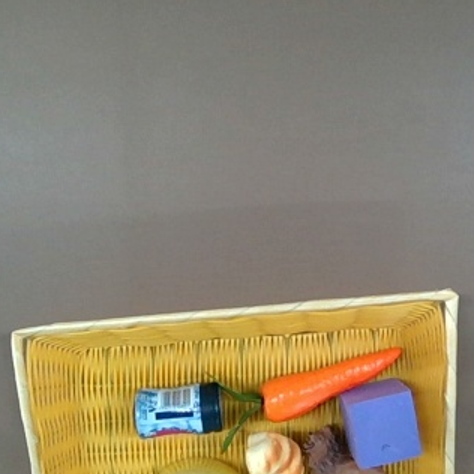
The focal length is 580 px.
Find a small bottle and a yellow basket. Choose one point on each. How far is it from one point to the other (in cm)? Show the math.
Small bottle: pixel (186, 408), depth ≈ 53.0 cm
Yellow basket: pixel (80, 371), depth ≈ 56.3 cm
Offset across the image ≈ 11.3 cm
Depth offset = 56.3 - 53.0 = 3.3 cm
Distance = √(offset across the image² + depth offset²) = √(11.3² + 3.3²) = 11.8 cm
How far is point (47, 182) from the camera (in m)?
0.540
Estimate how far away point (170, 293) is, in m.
0.559
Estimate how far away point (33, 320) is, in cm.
56.0
